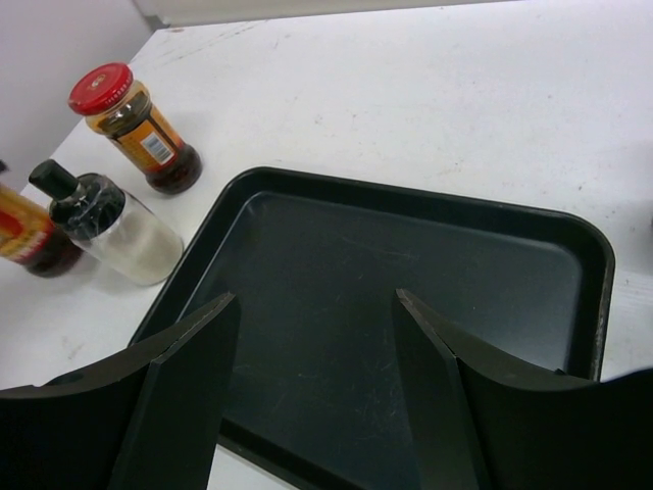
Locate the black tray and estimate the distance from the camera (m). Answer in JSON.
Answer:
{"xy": [408, 219], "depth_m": 0.355}

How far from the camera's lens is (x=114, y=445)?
0.064m

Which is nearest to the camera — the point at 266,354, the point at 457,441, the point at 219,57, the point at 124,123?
the point at 457,441

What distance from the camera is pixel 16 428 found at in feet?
0.158

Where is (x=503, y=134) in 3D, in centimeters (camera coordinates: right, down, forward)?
(16.5, -10.7, 37.5)

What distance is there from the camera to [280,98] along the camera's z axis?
1.649ft

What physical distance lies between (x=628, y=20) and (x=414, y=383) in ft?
1.585

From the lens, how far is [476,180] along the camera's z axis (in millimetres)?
357

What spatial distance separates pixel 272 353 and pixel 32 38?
0.648m

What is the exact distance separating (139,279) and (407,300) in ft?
1.104

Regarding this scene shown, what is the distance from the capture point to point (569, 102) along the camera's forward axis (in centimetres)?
37.1

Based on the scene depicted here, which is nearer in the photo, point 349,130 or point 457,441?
point 457,441

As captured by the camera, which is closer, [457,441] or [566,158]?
[457,441]

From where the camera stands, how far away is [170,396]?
8.6 cm

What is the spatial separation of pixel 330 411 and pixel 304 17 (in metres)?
0.550

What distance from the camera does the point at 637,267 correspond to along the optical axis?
0.923ft

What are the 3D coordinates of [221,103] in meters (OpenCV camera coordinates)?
(-0.143, -0.194, 0.536)

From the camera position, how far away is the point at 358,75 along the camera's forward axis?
48.1 cm
